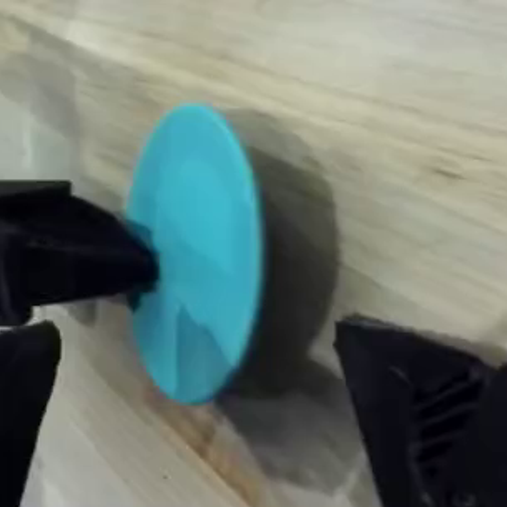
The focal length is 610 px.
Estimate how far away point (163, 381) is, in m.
0.253
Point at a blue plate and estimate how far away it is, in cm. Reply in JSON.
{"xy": [195, 218], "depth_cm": 23.3}
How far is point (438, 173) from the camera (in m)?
0.188
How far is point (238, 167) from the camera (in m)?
0.199
